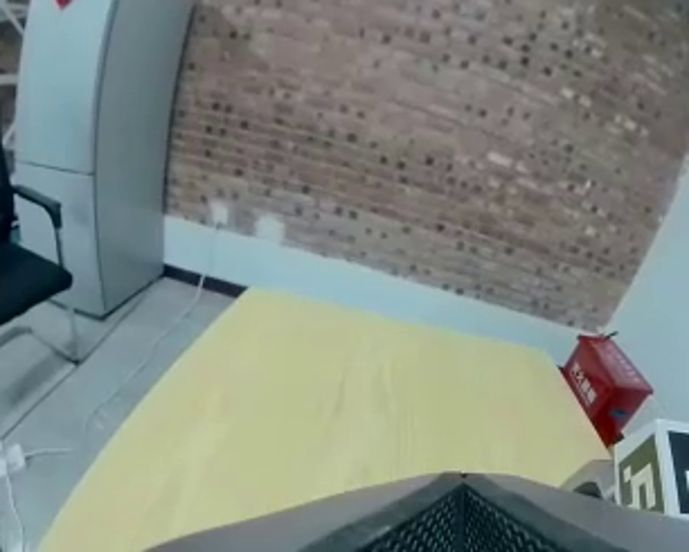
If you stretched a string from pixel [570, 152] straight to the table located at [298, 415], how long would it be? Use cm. 159.8 cm.
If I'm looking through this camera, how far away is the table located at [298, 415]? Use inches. 15.0 in.
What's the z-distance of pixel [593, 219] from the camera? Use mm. 1372 mm.
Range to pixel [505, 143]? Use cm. 136.8 cm.
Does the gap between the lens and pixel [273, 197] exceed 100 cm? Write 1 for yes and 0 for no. 1
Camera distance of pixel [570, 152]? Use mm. 1298 mm.
